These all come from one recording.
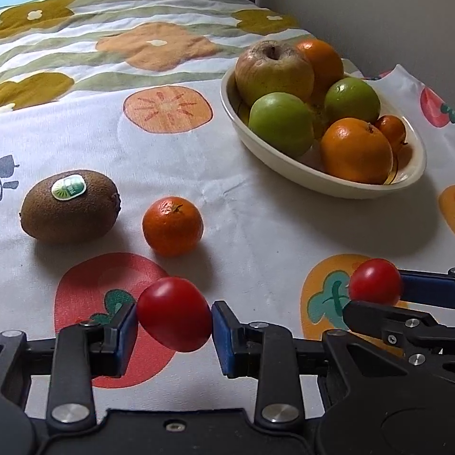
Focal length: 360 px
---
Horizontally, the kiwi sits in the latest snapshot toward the left.
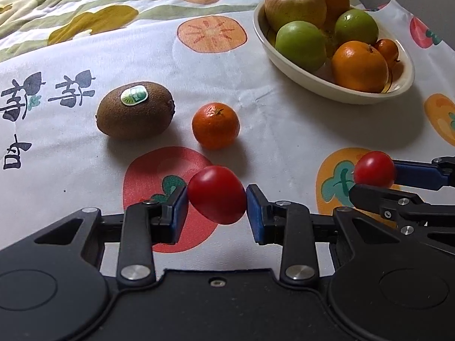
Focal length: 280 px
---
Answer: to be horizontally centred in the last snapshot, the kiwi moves right.
